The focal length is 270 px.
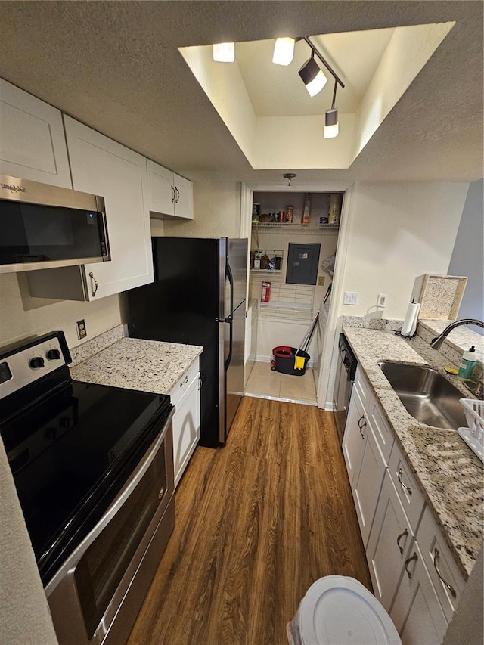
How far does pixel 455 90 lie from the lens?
34.2 inches

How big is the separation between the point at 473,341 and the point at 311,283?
178 centimetres

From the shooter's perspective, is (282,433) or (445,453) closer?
(445,453)

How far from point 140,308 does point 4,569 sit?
5.56ft

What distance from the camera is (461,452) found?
1.02 m

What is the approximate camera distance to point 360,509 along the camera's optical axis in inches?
61.8

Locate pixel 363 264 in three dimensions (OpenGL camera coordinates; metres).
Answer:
(1.05, 0.50, -2.31)

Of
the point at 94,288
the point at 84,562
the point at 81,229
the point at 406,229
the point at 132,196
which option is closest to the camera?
the point at 84,562

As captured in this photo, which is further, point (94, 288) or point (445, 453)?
point (94, 288)

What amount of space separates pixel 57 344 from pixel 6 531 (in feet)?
3.72

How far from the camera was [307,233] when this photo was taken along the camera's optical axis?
3146 millimetres

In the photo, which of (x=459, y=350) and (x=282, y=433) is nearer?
(x=459, y=350)

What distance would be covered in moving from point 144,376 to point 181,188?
1.52m

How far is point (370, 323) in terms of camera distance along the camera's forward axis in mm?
2391

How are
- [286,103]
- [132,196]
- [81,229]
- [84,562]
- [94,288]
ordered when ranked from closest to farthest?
[84,562]
[81,229]
[94,288]
[132,196]
[286,103]

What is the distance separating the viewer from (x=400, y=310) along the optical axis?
2336 millimetres

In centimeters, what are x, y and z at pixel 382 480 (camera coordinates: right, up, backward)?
(67, -76, -128)

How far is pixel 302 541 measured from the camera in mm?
1549

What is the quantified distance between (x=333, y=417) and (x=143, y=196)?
251 centimetres

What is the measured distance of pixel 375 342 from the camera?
208cm

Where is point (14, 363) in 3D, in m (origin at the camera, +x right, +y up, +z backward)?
(-0.97, -0.17, -1.14)

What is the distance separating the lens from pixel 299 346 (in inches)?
143

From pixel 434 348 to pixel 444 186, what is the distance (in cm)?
126
